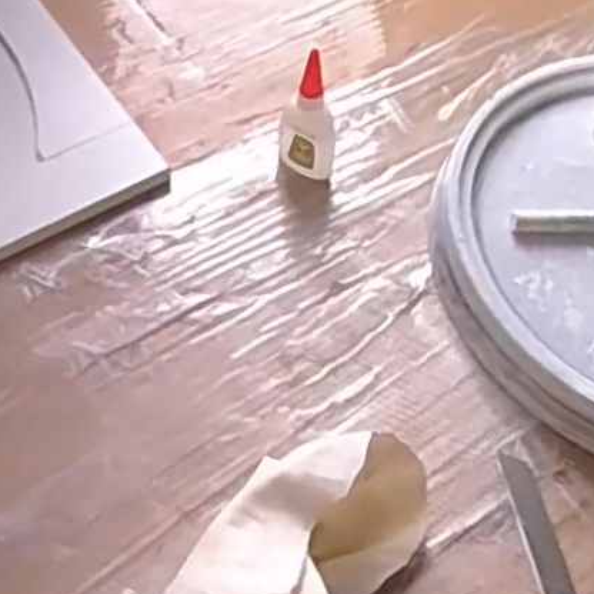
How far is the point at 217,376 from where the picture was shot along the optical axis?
22.11 inches

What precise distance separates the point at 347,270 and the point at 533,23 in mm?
277

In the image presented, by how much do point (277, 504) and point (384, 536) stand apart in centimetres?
8.1

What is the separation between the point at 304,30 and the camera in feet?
2.36

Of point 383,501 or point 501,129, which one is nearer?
point 383,501

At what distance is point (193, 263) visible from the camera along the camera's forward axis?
599mm

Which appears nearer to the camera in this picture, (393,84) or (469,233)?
(469,233)

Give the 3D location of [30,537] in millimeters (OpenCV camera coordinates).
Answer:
(-137, 122, 506)

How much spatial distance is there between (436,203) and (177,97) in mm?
200

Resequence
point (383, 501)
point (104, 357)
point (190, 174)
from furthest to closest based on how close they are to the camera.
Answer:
point (190, 174) > point (104, 357) > point (383, 501)

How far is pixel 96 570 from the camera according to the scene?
0.50 metres

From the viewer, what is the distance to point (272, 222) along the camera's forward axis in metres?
0.62

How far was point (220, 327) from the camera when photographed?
1.895ft

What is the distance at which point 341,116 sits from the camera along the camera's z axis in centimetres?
66.9

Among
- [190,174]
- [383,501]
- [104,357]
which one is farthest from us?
[190,174]

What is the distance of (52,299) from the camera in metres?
0.58

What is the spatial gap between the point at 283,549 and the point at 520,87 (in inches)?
14.59

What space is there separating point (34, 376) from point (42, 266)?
73 mm

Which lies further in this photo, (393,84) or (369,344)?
(393,84)

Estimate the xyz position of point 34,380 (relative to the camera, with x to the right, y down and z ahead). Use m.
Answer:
(-0.149, 0.047, 0.551)

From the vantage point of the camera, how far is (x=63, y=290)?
0.58 meters

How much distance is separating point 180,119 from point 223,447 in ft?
0.81

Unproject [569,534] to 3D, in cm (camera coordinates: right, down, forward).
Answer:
(14.0, 12.1, 52.5)
